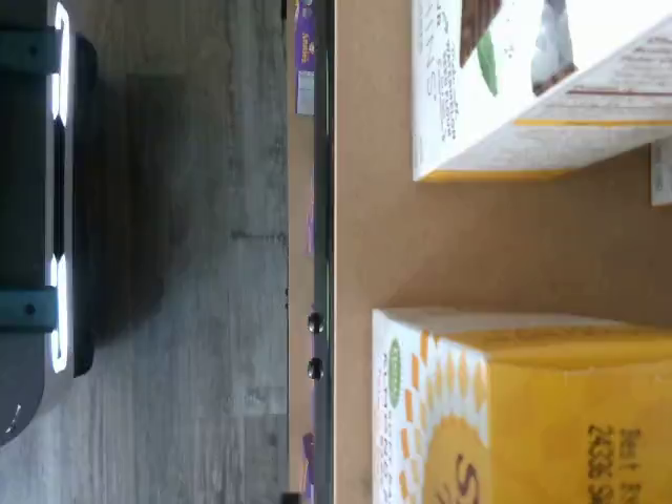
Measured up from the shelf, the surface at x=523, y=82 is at 109 mm.
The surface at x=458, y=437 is 118 mm above the shelf.
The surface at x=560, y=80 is 125 mm above the shelf.
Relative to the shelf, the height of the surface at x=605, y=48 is 141 mm.
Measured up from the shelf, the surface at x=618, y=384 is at 136 mm.
